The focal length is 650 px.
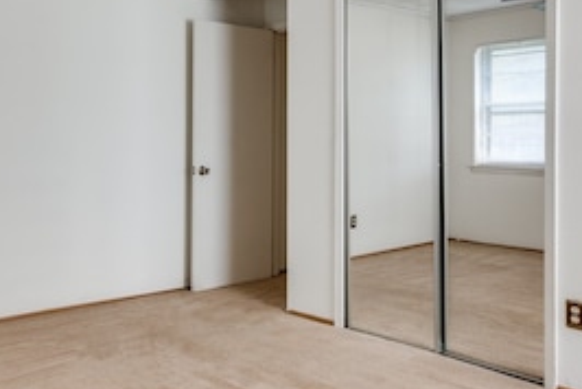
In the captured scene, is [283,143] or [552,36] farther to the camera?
[283,143]

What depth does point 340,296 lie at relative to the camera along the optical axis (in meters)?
4.05

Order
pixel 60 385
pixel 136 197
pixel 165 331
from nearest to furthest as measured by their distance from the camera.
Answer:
pixel 60 385 < pixel 165 331 < pixel 136 197

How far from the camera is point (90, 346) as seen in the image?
3564mm

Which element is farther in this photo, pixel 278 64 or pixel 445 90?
pixel 278 64

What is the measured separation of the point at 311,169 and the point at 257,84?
128cm

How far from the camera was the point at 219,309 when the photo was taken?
173 inches

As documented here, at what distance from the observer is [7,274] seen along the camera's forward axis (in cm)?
401

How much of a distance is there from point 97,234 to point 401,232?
2.06 metres

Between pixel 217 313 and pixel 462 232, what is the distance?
168 cm

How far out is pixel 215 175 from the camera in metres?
4.93

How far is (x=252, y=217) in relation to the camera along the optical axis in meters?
5.23

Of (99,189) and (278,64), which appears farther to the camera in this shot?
(278,64)

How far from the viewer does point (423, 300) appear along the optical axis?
378cm

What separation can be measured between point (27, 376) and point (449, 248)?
2.24 metres

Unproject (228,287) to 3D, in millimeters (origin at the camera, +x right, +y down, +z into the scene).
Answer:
(-502, 706, 5049)

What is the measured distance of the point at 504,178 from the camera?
11.1 ft

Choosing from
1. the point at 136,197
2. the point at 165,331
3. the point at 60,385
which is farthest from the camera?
the point at 136,197

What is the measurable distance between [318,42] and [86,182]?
5.99 feet

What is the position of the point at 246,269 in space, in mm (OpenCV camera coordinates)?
(-381, 593, 5241)

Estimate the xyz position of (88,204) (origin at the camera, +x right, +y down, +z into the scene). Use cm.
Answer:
(-141, 6, 438)

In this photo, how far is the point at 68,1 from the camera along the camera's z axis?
414 cm

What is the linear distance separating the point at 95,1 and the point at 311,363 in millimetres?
2763
